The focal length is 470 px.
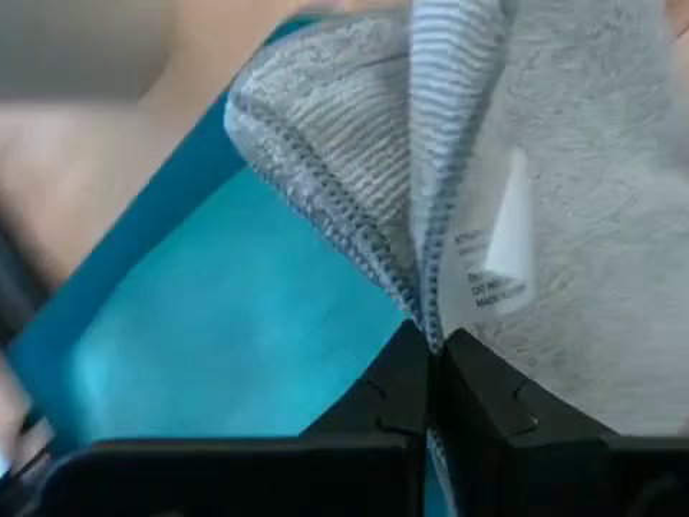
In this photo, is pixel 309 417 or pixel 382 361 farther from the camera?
pixel 309 417

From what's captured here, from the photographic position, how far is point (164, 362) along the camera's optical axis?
0.826 feet

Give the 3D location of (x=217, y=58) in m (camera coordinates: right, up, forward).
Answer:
(-0.069, 0.111, 0.265)

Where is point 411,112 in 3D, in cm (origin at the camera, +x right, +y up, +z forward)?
(1.6, 3.4, 10.8)

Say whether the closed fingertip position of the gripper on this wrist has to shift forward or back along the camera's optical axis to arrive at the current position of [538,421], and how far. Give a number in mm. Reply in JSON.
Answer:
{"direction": "back", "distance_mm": 49}

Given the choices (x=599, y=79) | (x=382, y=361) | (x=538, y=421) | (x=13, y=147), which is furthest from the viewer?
(x=13, y=147)

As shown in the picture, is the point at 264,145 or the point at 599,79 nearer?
the point at 264,145

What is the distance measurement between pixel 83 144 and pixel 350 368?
234mm

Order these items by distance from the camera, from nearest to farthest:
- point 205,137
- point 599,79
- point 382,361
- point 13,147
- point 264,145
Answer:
1. point 382,361
2. point 264,145
3. point 599,79
4. point 205,137
5. point 13,147

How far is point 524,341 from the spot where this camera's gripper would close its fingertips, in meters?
0.093

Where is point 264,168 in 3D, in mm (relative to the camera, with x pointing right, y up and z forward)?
(-17, 20, 106)

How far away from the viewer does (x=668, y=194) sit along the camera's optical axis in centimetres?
17.7

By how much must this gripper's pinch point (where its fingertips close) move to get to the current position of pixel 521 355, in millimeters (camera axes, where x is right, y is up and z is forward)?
(51, -20, 76)

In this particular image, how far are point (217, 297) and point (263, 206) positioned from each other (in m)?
0.053

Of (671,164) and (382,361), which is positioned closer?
(382,361)

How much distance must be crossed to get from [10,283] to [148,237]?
18.1 cm

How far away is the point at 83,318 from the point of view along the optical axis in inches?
10.46

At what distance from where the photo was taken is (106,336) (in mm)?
263

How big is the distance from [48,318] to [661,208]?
30.4cm

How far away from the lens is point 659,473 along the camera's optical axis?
0.108 ft

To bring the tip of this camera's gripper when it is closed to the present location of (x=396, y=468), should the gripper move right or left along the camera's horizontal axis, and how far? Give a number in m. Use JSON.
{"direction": "left", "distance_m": 0.018}

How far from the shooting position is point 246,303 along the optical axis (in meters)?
0.233

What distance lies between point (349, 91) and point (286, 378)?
0.160m

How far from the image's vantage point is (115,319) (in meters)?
0.261

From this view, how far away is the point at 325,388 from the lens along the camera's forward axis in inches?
8.76

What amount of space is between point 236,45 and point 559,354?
0.227 m

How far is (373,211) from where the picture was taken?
0.101 meters
